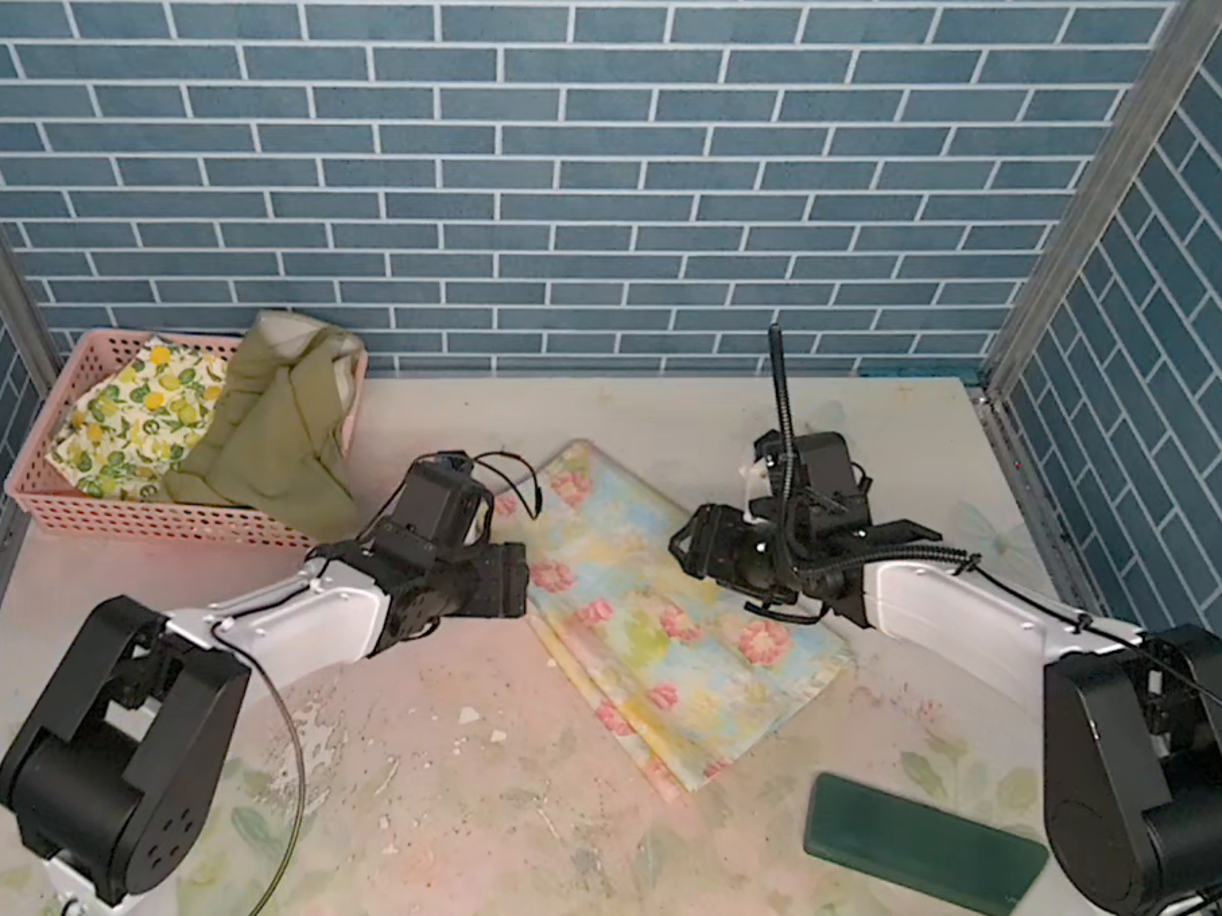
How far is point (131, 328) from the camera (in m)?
1.21
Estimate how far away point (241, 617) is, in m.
0.57
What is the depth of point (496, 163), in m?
1.05
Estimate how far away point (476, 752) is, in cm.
92.9
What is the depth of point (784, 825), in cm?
88.6
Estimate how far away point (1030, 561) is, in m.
1.08
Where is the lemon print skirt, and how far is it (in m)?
(112, 420), 1.145 m
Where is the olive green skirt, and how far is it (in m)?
(276, 435), 1.075 m
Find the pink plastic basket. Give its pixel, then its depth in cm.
(200, 435), 114.7 cm
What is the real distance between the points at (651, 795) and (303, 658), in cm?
42.5
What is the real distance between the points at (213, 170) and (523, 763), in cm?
68.7
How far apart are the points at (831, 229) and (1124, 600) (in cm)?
50.1
